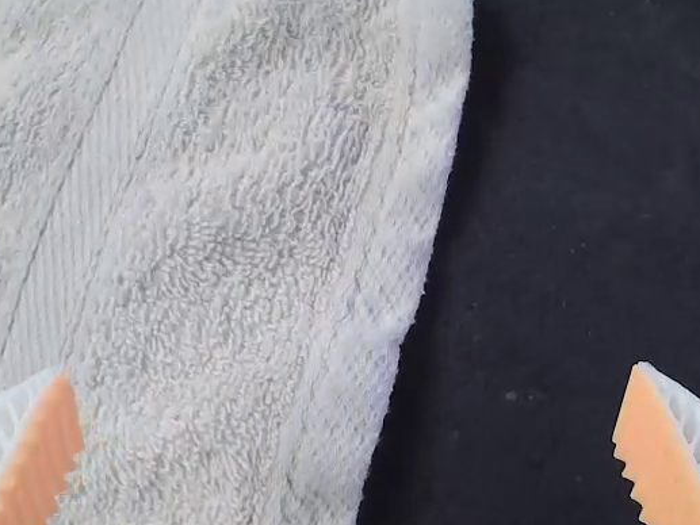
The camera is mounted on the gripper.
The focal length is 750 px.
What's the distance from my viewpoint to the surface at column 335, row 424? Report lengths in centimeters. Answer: Close to 14.1 centimeters.
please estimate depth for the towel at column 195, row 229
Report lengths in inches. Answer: I'd say 6.1 inches.
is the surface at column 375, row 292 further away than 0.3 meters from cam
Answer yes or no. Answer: no
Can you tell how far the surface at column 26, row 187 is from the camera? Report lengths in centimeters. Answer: 16.5 centimeters.
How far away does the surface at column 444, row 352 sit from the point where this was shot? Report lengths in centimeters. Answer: The surface at column 444, row 352 sits about 14.5 centimeters away.
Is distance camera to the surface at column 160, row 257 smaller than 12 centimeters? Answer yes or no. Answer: no
